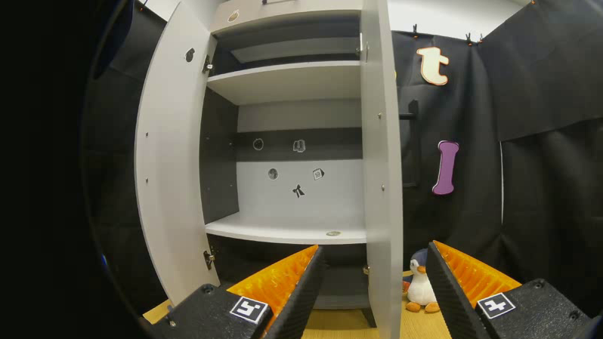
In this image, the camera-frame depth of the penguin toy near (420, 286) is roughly 19.2 inches.
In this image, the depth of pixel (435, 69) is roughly 33.7 inches.
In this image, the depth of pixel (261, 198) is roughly 35.1 inches.
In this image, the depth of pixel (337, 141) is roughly 31.8 inches.
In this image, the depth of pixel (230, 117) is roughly 31.4 inches.
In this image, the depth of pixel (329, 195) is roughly 32.6 inches.
